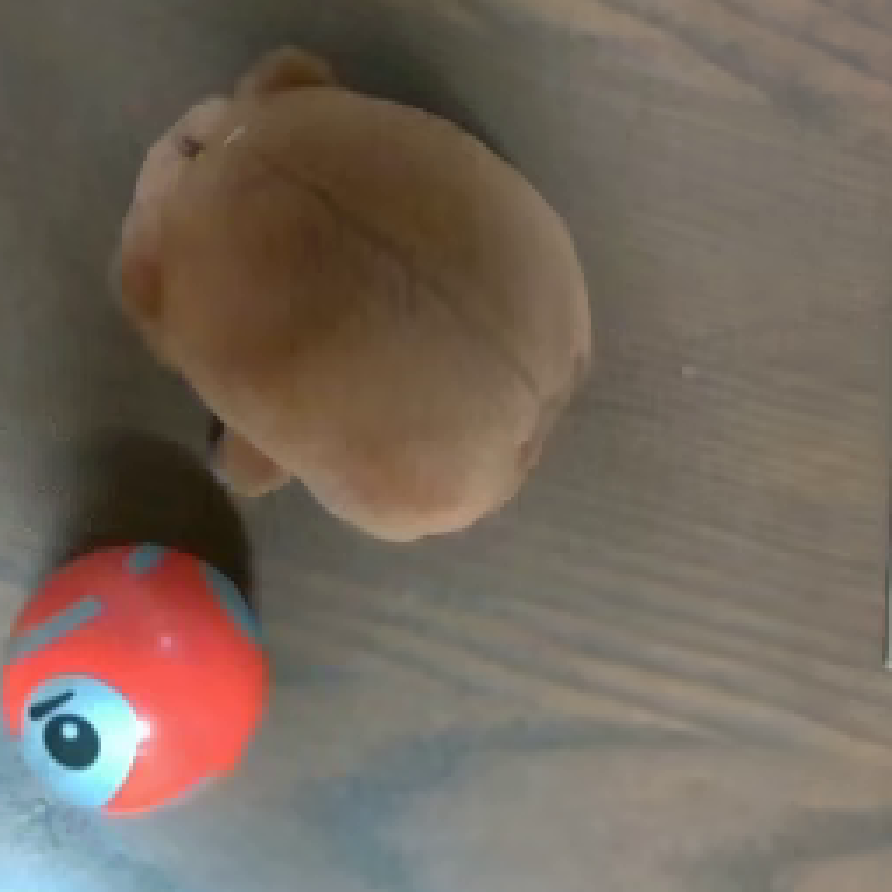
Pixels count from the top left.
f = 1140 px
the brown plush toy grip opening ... 0.101 metres
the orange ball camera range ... 0.227 metres
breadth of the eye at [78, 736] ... 0.025 metres
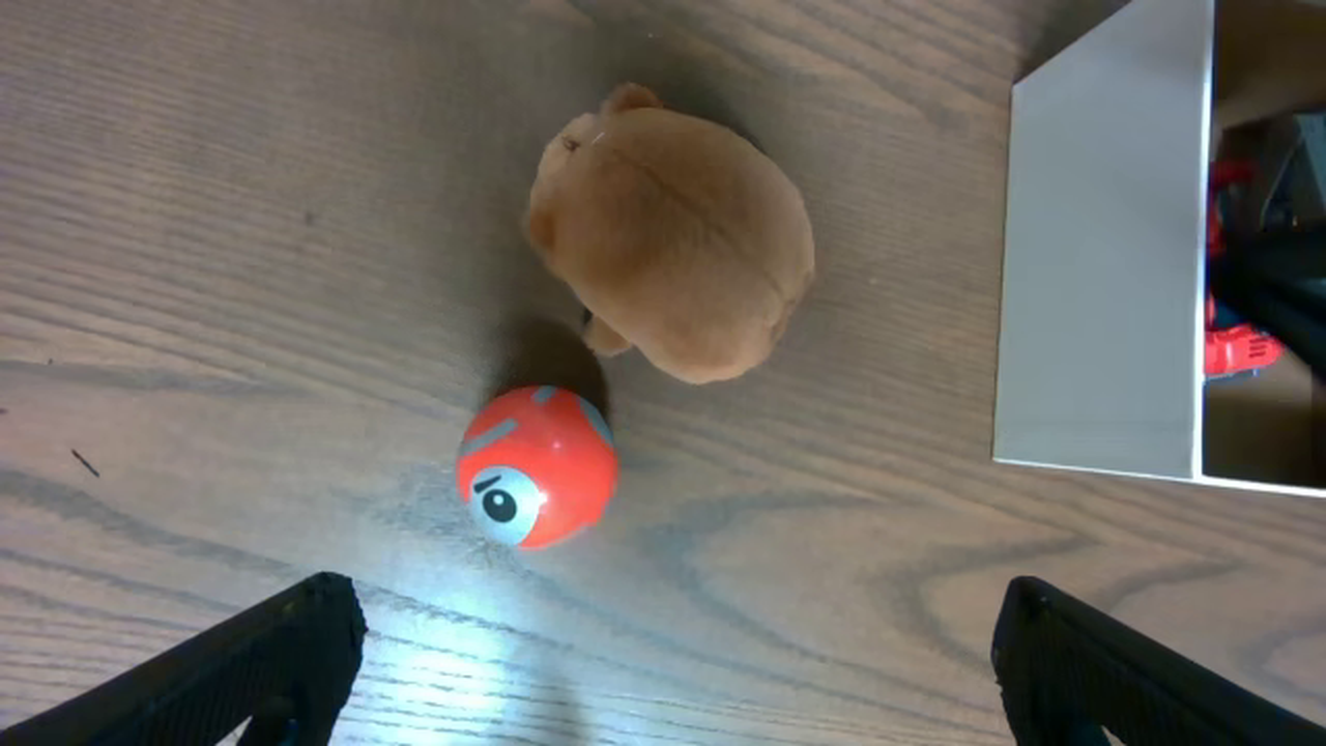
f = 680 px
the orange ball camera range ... 0.223 metres
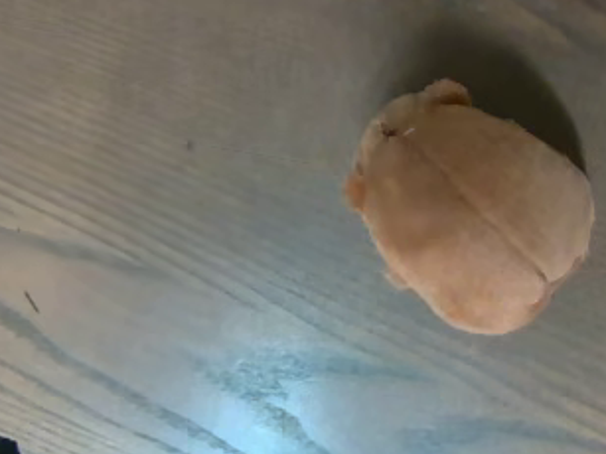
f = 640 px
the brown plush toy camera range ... 0.249 metres
